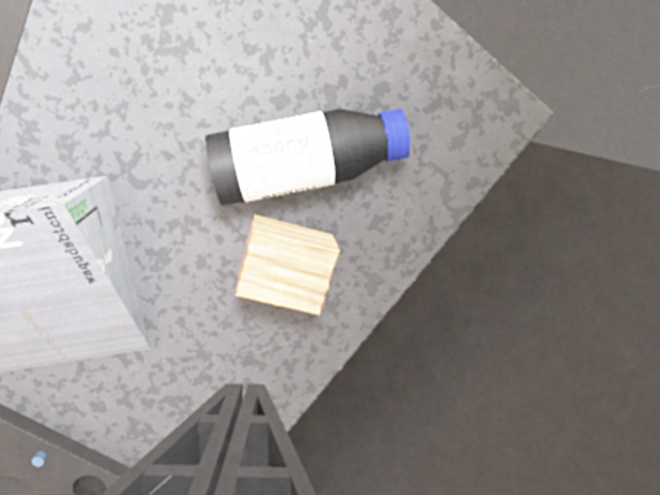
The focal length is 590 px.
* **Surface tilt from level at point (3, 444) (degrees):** 0 deg
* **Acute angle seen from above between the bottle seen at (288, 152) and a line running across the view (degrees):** 10 deg
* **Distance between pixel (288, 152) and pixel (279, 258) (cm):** 6 cm
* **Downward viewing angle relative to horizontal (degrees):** 73 deg
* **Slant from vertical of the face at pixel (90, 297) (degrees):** 54 deg
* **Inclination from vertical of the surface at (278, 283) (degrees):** 90 deg
